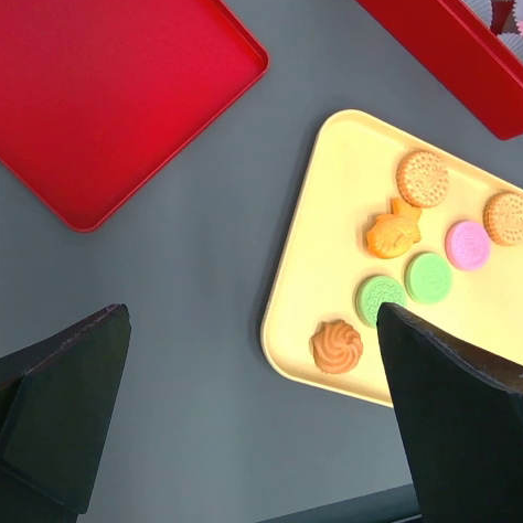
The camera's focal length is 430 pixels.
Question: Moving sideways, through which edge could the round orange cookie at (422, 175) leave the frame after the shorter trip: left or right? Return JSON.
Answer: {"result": "right"}

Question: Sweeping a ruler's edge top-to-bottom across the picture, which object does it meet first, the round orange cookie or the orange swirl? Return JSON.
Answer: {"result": "the round orange cookie"}

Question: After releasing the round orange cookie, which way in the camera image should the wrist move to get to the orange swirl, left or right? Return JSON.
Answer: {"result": "left"}

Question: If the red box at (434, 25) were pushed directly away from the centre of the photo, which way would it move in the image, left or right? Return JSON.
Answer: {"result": "right"}

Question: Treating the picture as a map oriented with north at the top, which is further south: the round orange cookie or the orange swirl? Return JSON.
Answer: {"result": "the orange swirl"}

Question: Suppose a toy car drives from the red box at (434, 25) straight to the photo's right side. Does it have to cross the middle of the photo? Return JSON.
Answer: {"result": "no"}

